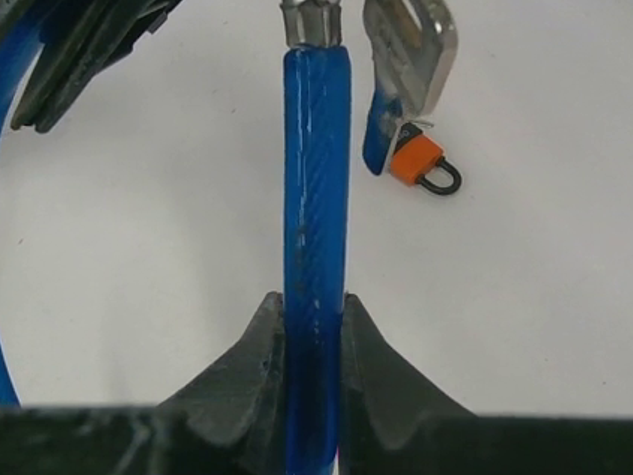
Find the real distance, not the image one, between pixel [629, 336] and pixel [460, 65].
11.7in
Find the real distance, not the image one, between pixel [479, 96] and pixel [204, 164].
10.2in
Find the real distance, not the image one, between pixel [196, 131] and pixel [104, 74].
5.5in
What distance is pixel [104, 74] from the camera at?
23.6in
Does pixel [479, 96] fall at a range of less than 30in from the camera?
yes
